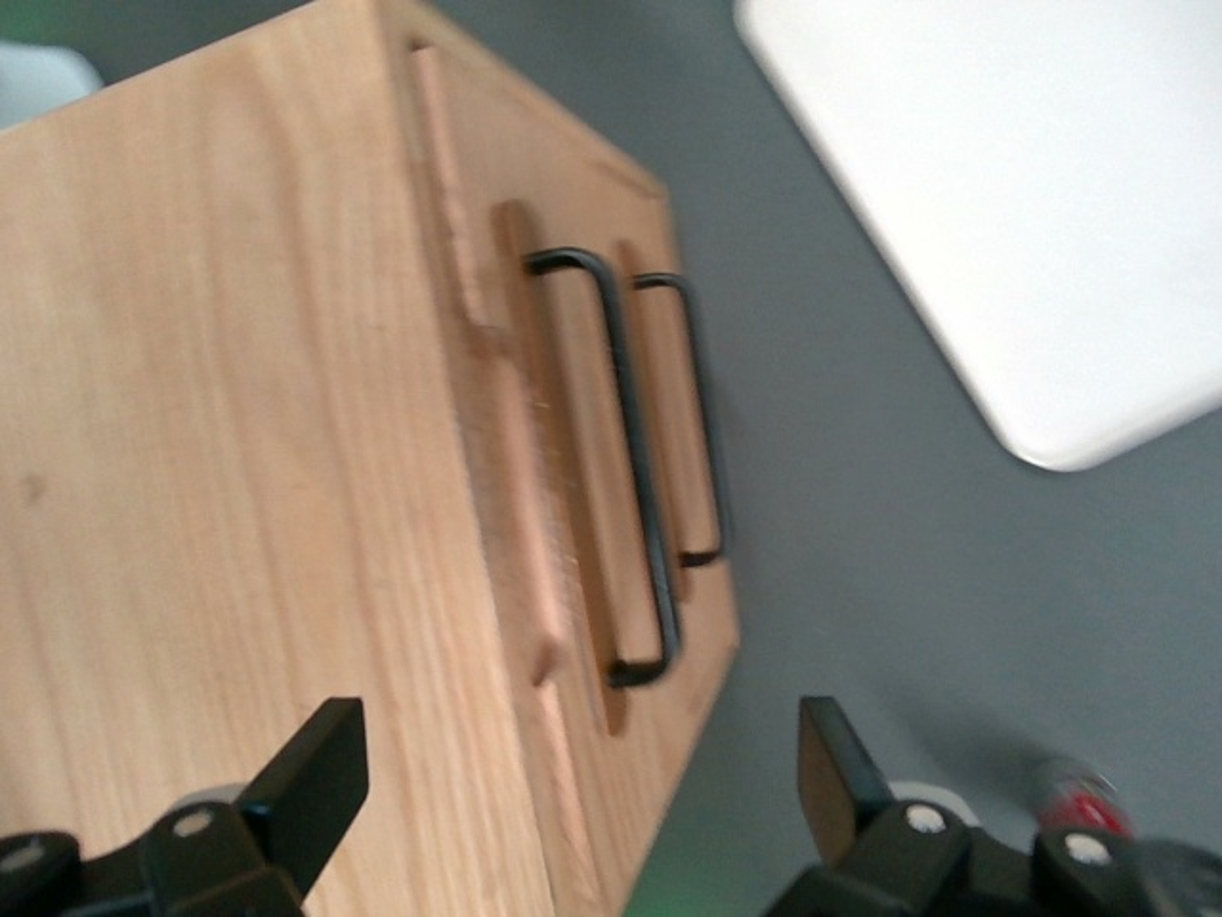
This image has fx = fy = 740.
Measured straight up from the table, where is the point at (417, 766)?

about 34.3cm

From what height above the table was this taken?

about 53.1cm

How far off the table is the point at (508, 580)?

about 33.3cm

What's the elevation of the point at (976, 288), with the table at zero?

about 0.0cm

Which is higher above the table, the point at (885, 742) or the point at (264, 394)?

the point at (264, 394)

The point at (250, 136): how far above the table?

about 33.7cm

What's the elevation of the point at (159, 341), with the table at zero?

about 33.7cm

